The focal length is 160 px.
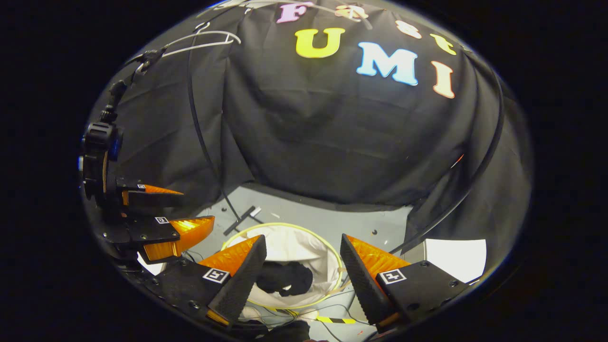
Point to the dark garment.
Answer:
[285, 279]

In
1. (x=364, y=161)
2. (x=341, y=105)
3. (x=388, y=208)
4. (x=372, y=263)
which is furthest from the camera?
(x=388, y=208)

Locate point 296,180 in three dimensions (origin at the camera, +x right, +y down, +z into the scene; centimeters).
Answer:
(-6.7, 5.2, 113.5)

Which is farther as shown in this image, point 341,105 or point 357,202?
point 357,202

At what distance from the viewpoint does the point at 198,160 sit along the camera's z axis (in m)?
0.873

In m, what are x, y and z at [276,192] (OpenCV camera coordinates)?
(-0.251, 0.173, 1.301)

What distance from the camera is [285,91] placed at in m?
0.752

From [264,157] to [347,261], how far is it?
102.3 centimetres

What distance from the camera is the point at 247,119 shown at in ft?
2.912

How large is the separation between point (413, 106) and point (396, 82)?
17.8 centimetres

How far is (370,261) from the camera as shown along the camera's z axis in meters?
0.090

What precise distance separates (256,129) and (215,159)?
415mm

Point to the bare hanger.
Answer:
(216, 44)

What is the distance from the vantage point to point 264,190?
130.1 centimetres

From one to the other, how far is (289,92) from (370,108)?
45.9cm

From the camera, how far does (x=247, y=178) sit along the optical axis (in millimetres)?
1166

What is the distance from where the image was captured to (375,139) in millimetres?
815

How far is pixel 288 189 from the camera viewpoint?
47.82 inches

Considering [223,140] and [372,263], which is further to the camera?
[223,140]

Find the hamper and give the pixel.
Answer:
[327, 256]
